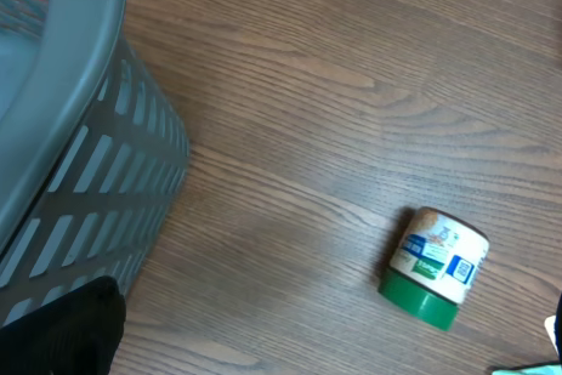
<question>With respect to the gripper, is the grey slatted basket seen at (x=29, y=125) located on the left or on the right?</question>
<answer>left</answer>
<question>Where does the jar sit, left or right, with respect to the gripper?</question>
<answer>right</answer>
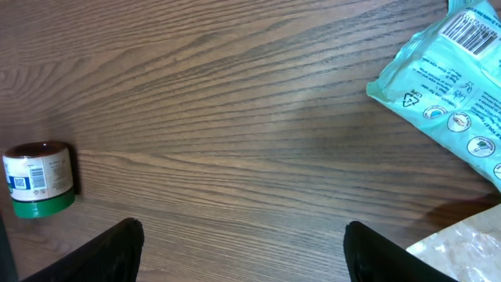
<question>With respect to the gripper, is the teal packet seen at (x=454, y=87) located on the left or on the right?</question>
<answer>right</answer>
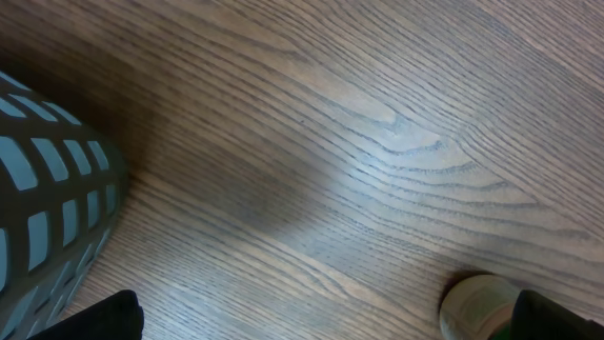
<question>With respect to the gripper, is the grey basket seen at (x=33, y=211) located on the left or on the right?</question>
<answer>left</answer>
